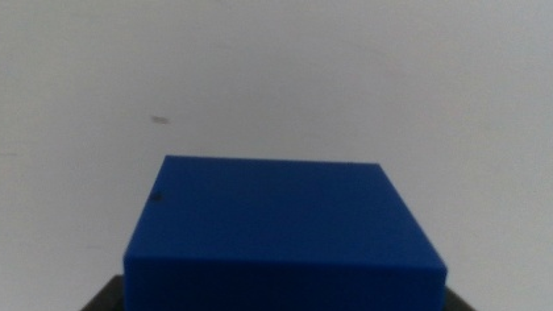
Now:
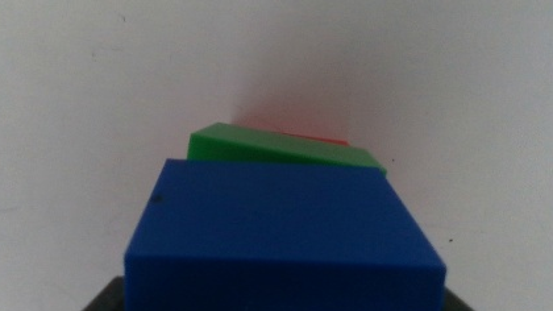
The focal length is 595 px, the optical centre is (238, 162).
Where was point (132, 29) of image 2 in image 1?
out of view
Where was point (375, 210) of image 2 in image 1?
on the gripper
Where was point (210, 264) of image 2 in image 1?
on the gripper
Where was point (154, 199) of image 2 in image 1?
on the gripper
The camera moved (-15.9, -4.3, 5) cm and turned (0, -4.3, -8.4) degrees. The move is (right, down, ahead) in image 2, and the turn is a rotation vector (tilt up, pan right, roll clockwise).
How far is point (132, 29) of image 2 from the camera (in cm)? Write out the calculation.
Match in image 1: out of view, so can't triangulate
Depth by eye ~ 24.2 cm
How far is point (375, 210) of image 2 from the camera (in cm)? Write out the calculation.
Match in image 1: it moves with the camera, so can't triangulate
Depth by eye ~ 12.4 cm
